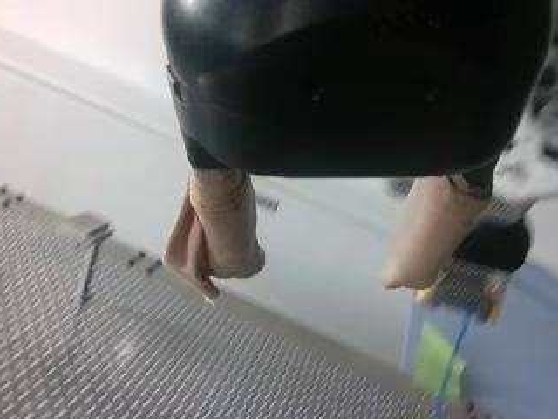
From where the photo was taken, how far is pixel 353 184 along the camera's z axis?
3.866 ft

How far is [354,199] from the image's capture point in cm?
117.5

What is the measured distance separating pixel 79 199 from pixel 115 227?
0.109 m

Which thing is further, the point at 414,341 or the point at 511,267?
the point at 414,341

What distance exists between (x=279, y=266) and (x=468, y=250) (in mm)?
819

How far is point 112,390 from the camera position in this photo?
1.814ft

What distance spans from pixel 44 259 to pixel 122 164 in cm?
56.3

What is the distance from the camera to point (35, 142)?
50.29 inches

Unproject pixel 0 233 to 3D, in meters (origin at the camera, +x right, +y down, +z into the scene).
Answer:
(-0.376, 0.032, 0.733)

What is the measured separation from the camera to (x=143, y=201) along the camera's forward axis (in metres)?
1.259

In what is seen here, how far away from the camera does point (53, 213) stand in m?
0.821

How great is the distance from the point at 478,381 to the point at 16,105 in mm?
1146

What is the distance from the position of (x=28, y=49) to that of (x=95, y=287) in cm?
94.6

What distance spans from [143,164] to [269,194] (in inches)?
11.93

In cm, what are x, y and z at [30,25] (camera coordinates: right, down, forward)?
(-64.9, -48.1, 143.1)

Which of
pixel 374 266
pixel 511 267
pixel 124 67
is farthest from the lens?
pixel 124 67

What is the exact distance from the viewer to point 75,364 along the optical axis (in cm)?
56.9

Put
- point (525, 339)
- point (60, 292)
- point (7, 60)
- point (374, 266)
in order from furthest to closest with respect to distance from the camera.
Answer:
1. point (7, 60)
2. point (374, 266)
3. point (525, 339)
4. point (60, 292)

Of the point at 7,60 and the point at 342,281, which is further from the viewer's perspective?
the point at 7,60

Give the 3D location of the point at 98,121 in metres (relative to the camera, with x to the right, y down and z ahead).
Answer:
(-0.412, -0.201, 1.237)

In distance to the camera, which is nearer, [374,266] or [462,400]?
[462,400]

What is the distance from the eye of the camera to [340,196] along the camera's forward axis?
1.180 meters

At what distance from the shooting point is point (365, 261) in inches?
45.66
